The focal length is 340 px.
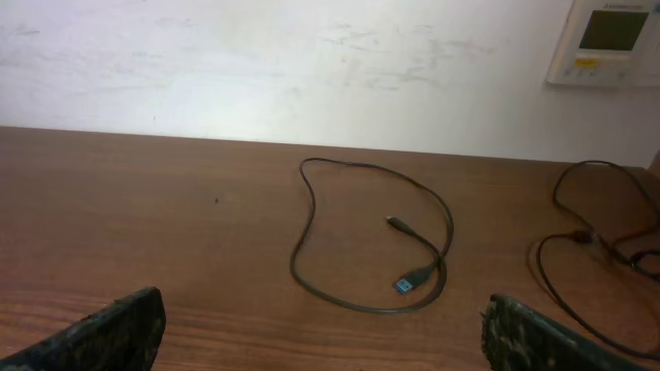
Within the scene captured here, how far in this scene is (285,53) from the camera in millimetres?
553

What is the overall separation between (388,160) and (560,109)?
0.31 meters

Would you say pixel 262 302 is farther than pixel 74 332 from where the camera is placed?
Yes

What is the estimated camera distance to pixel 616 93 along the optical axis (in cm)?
55.8

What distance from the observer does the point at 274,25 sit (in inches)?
21.01

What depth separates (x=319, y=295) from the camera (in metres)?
0.32

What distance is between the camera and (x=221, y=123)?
617 millimetres

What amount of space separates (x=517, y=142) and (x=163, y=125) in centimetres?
65.6

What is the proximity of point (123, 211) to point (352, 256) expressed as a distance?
0.964 ft

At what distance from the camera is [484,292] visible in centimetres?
33.3

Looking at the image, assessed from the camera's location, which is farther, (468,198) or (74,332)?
(468,198)

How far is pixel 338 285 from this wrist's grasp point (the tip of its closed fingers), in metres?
0.25

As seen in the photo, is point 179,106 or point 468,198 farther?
point 179,106

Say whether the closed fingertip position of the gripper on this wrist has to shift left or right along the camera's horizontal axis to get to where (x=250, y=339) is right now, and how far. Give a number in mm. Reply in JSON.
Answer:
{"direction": "left", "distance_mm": 63}

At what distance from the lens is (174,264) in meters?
0.34

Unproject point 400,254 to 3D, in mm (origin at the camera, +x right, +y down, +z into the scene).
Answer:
(83, 78, 376)

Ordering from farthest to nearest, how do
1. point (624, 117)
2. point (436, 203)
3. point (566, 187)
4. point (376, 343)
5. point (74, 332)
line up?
point (624, 117) > point (566, 187) > point (436, 203) > point (376, 343) > point (74, 332)

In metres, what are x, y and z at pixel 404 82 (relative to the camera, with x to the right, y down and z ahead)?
(0.132, -0.173, 0.568)

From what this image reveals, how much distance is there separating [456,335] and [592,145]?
0.53 meters

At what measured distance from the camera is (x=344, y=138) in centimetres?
62.1

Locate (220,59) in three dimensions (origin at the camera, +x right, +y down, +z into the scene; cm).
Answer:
(-18.0, -21.1, 56.2)

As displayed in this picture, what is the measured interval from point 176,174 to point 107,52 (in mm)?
262

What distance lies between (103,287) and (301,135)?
0.40 m

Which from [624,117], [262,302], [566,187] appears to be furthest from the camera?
[624,117]

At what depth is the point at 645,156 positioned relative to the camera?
24.00 inches

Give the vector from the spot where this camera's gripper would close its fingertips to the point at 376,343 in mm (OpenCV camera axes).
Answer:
(42, 98, 183)

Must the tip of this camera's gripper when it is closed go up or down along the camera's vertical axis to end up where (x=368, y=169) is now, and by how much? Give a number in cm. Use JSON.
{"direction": "up", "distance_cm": 6.0}
